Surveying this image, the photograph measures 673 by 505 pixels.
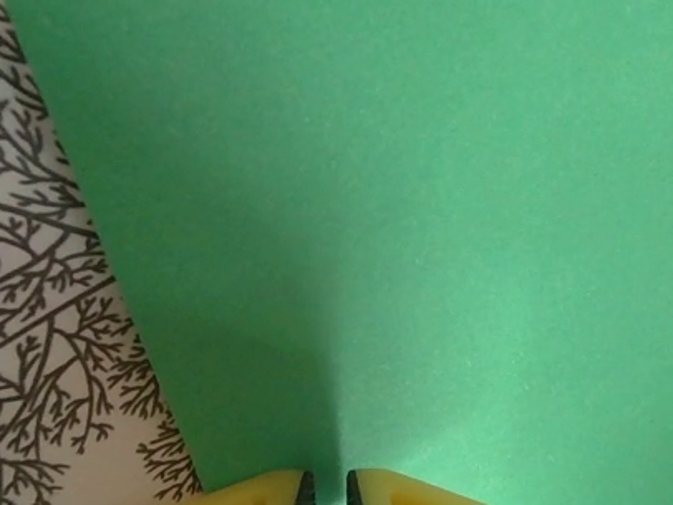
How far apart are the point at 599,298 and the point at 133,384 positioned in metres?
0.079

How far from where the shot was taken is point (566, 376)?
0.377ft

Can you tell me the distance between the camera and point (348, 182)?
78 mm

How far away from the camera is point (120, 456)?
0.076 meters

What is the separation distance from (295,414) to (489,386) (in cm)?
3.6

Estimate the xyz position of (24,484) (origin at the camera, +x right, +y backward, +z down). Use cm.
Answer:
(-3.5, -7.1, 2.6)

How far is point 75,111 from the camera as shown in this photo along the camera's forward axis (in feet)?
0.196

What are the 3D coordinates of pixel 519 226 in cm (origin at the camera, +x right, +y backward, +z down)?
(2.7, -9.6, -0.4)

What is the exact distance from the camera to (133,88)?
6.1 centimetres

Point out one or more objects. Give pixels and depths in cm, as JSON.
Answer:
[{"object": "sheet", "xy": [411, 194], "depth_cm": 8.3}]

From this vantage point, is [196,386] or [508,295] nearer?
[196,386]

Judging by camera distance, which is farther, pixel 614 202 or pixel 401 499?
pixel 614 202

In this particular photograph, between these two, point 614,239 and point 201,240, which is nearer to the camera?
point 201,240

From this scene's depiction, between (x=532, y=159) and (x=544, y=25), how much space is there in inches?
0.71

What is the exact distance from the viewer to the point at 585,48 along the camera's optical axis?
3.57 inches

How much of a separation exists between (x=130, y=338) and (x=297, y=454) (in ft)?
0.100

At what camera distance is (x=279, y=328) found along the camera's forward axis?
80mm

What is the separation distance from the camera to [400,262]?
86mm
